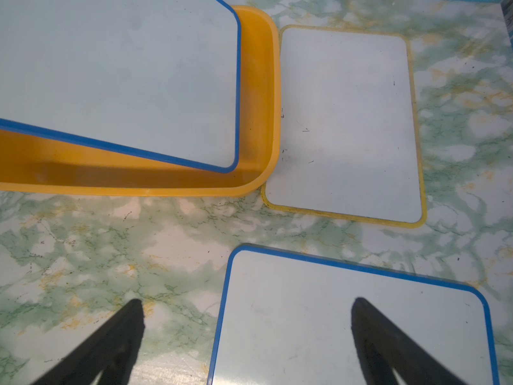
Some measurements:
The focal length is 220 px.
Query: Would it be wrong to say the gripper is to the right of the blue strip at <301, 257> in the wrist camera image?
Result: yes
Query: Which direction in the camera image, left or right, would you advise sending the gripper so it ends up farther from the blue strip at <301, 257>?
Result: left
